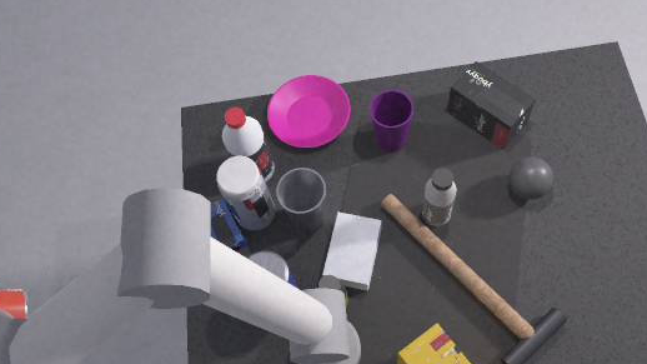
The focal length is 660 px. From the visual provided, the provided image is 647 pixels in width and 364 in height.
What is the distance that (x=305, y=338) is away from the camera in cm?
77.9

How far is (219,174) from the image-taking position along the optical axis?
3.200ft

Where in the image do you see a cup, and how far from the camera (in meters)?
[304, 197], 1.082 meters

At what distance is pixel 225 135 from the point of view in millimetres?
1015

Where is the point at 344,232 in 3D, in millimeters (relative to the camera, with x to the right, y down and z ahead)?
(32, 78, 1042)

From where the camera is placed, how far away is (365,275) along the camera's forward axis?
1.010 meters

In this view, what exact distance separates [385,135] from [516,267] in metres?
0.287

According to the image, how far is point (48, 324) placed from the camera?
52.6 centimetres

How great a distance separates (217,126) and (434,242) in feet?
1.427

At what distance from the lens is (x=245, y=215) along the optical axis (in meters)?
1.031

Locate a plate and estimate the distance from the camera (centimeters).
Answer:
(309,111), 117.6 centimeters

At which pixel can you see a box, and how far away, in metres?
[490, 104], 1.062 metres

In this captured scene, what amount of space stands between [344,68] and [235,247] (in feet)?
4.040

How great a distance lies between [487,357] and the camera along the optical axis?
979 millimetres

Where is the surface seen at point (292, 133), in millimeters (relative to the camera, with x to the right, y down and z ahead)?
(-54, -85, 1159)

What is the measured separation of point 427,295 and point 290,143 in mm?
341

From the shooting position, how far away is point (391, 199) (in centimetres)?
106.8
